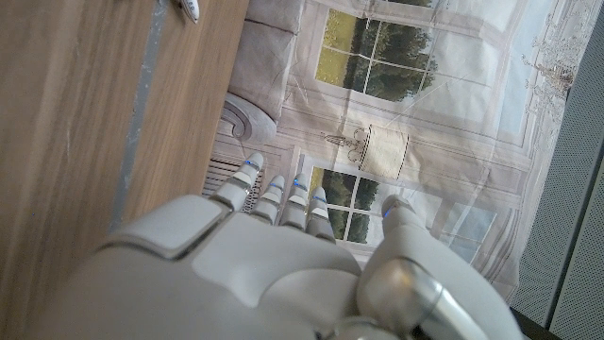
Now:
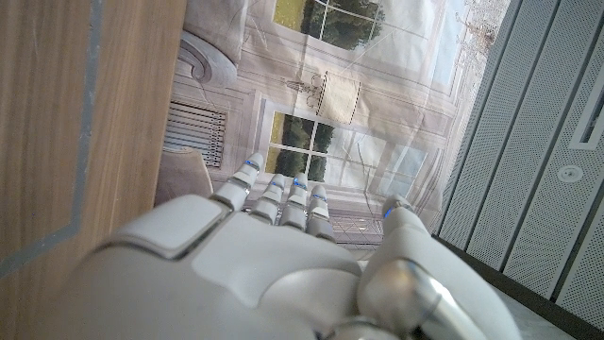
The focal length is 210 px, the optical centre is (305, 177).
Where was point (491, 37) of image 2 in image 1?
[568, 77]
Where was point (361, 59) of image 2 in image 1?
[410, 110]
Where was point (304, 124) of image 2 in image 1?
[345, 179]
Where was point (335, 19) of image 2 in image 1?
[380, 72]
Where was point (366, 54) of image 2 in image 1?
[416, 105]
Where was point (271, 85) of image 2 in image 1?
[310, 140]
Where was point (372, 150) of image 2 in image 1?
[424, 208]
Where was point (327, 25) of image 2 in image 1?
[372, 78]
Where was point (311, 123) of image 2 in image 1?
[353, 178]
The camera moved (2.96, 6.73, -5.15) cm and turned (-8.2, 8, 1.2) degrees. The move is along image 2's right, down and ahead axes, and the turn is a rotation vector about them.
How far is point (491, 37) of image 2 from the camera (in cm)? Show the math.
Same point in image 1: (568, 77)
Lens distortion: small, but non-square pixels can throw off triangulation
Estimated depth ≈ 67.6 cm
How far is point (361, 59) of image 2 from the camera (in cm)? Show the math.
Same point in image 1: (410, 110)
Lens distortion: small, but non-square pixels can throw off triangulation
Estimated depth ≈ 57.7 cm
